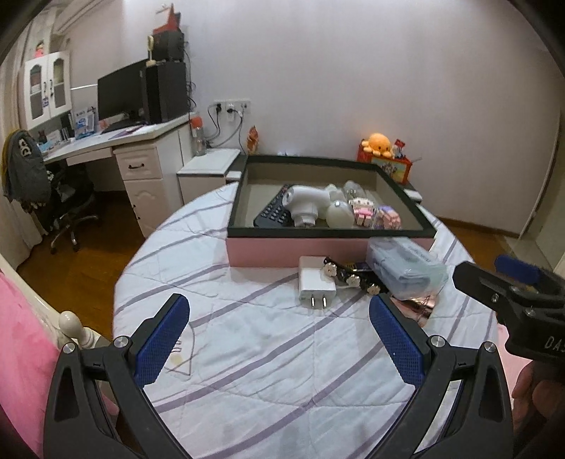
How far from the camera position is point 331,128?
1279mm

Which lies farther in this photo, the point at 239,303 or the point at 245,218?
the point at 245,218

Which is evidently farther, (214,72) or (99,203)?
(99,203)

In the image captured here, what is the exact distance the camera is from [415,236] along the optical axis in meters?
0.248

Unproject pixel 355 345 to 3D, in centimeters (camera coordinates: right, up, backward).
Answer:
(7.8, -11.4, -18.7)

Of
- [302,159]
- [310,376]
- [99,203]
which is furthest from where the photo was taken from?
[99,203]

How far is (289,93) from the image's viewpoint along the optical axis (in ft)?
3.796

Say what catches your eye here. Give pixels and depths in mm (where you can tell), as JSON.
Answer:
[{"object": "office chair", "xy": [67, 208]}, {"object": "clear floss box", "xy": [406, 272]}, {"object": "white charger", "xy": [315, 282], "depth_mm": 228}, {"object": "black flowered hair clip", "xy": [348, 275], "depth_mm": 236}]

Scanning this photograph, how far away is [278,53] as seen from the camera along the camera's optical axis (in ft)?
3.242

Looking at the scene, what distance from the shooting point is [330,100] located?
1163mm

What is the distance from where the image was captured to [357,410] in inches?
5.25

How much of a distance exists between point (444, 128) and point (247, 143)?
1.481m

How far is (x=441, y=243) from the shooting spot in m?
0.309

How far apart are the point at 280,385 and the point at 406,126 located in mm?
1617

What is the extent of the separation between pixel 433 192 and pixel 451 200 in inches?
10.19

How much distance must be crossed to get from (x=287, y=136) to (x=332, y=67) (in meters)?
0.565

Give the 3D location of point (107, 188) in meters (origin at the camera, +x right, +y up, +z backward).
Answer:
(-1.739, 0.455, -1.693)

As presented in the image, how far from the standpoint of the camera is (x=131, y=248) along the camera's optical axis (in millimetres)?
1243
